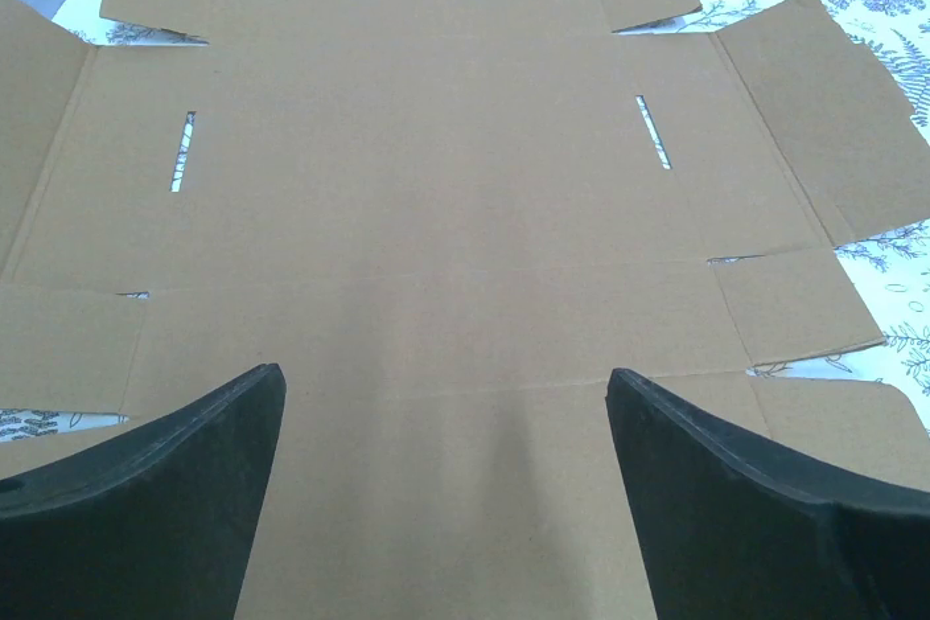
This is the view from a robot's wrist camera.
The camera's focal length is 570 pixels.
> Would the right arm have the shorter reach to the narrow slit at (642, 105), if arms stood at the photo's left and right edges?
yes
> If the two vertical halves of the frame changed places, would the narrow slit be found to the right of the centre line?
no
